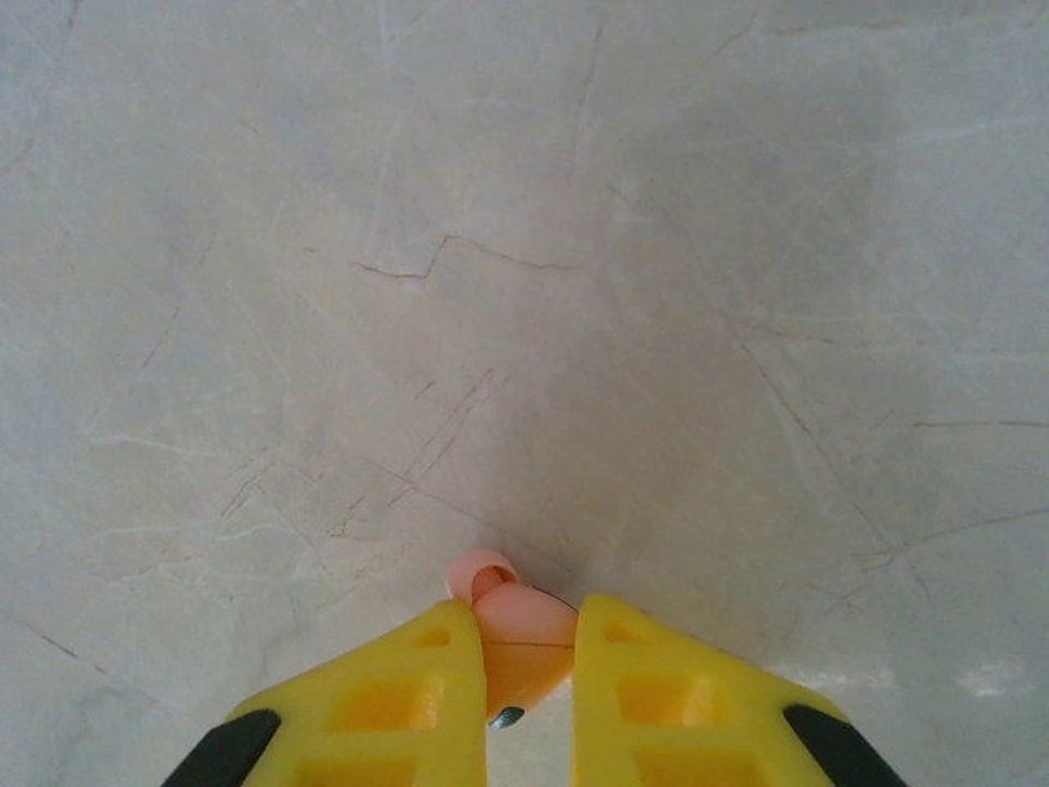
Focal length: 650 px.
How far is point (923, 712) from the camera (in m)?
0.085
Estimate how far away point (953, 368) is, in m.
0.072
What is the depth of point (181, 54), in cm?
9.0
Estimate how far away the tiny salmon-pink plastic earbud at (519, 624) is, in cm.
8.9
